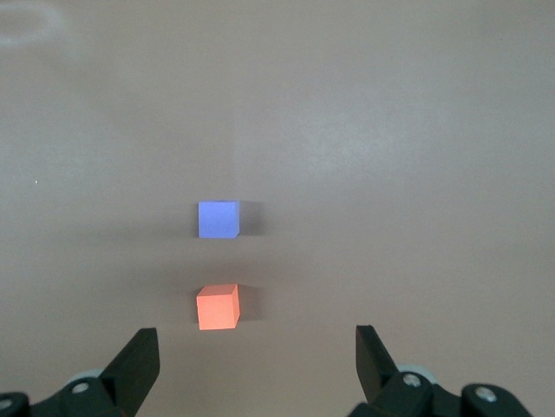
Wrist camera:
Q1. From this vantage point, how far off is the orange block located at (217,300)? Reply in plain English.
A1. The orange block located at (217,300) appears at a camera distance of 57.1 cm.

Q2. How wide is the small matte sky-blue cube located at (218,216), so I know how far to open the claw? Reply in plain English.
A2. Measured across, the small matte sky-blue cube located at (218,216) comes to 6.6 cm.

